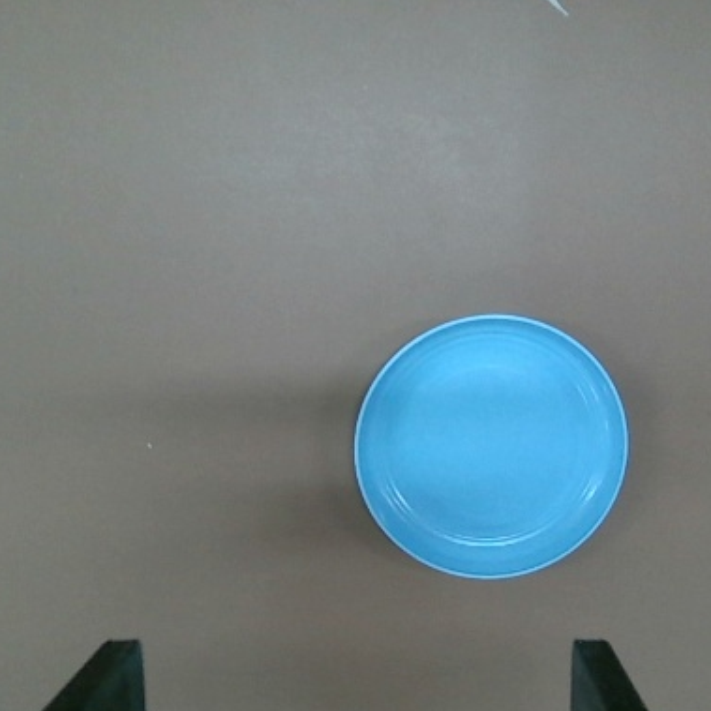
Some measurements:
Prompt: What would you say the width of the blue plate is?
1: 9.8 centimeters
2: 19.6 centimeters
Response: 2

